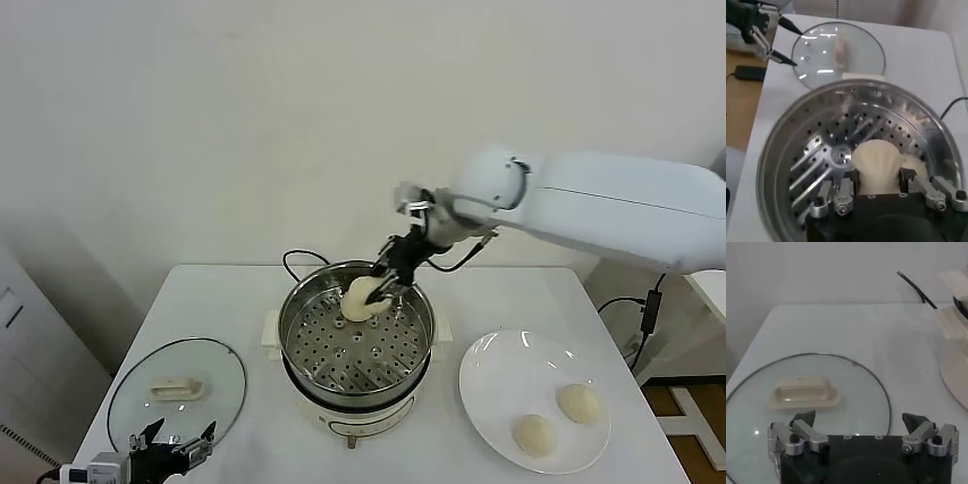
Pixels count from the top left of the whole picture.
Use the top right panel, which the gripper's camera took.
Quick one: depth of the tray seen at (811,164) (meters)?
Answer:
about 0.38 meters
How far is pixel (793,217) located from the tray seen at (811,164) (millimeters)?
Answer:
about 86 millimeters
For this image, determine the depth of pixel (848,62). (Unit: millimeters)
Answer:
about 650 millimeters
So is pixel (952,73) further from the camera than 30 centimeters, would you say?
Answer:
yes
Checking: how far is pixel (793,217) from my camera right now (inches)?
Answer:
about 13 inches
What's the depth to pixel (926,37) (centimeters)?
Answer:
about 72 centimeters
